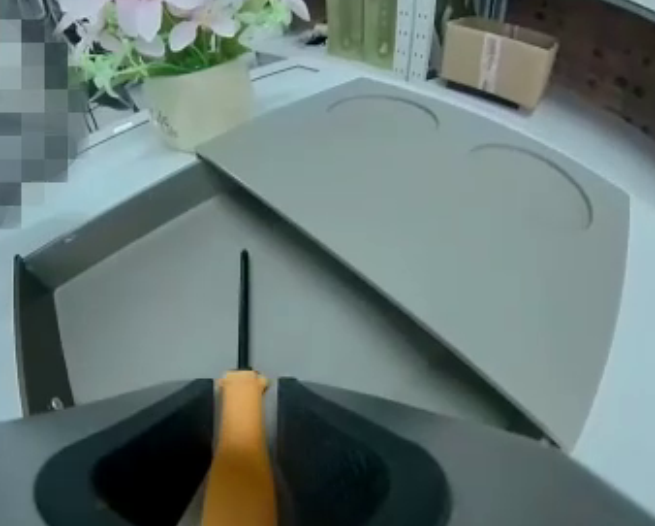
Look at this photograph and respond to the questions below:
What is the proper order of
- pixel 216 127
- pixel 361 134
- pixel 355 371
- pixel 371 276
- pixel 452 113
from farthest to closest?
pixel 216 127 > pixel 452 113 > pixel 361 134 > pixel 355 371 > pixel 371 276

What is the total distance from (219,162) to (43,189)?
0.26 metres

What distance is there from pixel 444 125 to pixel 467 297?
0.14m

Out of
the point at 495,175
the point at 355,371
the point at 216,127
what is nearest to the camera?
the point at 355,371

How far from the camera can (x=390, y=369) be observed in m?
0.14

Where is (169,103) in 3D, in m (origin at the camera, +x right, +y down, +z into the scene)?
(-0.137, -0.147, 0.218)

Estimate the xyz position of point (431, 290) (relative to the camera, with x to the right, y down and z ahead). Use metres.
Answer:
(0.039, 0.010, 0.113)

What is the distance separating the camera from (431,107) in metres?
0.22

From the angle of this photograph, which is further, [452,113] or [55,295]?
[452,113]

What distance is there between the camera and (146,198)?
6.52 inches

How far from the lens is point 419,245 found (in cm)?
12.7

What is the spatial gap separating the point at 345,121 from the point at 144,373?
20.2cm

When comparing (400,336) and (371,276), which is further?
(400,336)

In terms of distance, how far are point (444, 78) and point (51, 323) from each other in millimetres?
1082

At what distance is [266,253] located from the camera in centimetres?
17.6

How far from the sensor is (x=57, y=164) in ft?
0.34

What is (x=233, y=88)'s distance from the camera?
9.31 inches

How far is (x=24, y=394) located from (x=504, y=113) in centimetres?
100.8

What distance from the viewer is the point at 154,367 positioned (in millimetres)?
127

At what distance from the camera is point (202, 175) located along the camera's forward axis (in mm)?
187

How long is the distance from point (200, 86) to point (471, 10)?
131.9 cm

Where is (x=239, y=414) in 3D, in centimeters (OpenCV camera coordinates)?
(-3.2, 6.0, 10.6)
